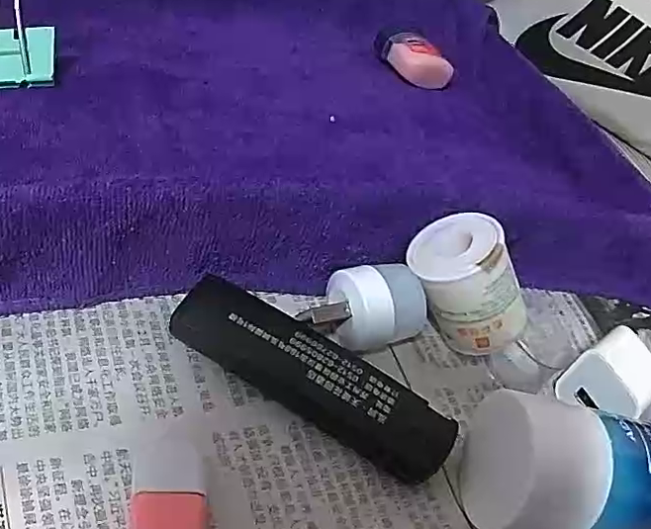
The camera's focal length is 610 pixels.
Estimate how far from the lens the point at column 36, row 336 is. In cm, please.
Answer:
The point at column 36, row 336 lies at roughly 14.4 cm from the camera.
Estimate how far from the lens the point at column 423, row 25 is. In cm, please.
Answer:
The point at column 423, row 25 lies at roughly 35.0 cm from the camera.
Estimate how far from the lens the point at column 503, row 29 is. In cm, please.
Answer:
The point at column 503, row 29 lies at roughly 36.8 cm from the camera.
